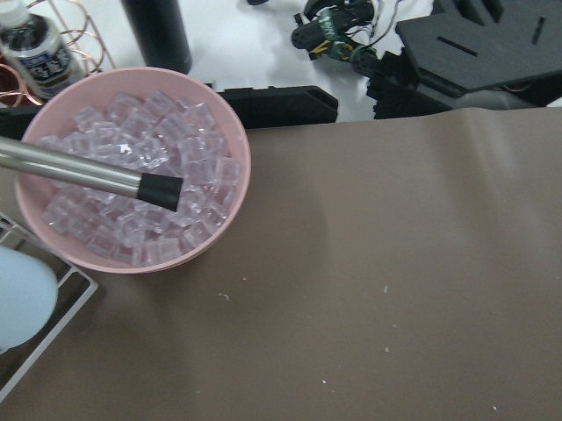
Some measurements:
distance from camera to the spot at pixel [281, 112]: 47 centimeters
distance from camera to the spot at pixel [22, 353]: 38 centimeters
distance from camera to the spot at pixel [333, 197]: 46 centimeters
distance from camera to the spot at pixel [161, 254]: 37 centimeters
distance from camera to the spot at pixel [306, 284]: 42 centimeters
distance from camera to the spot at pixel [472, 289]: 43 centimeters
